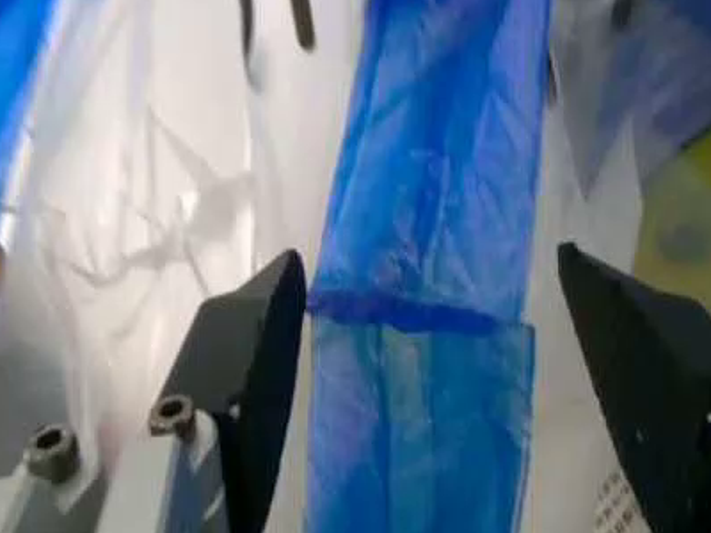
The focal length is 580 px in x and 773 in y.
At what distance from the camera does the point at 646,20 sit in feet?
0.66

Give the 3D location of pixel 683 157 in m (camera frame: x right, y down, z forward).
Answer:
(0.121, -0.030, 0.206)

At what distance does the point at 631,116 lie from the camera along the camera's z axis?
0.692 ft

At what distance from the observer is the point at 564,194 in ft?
0.75

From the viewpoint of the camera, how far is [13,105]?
17.4 centimetres

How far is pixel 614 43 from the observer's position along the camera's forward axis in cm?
20.9

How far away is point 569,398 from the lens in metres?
0.26

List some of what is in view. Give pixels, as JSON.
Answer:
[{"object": "blue handle strip", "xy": [423, 263]}]

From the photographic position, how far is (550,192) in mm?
229

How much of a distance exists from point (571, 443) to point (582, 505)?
29mm

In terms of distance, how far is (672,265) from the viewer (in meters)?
0.21

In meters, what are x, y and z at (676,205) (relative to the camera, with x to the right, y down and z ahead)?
(0.120, -0.017, 0.210)
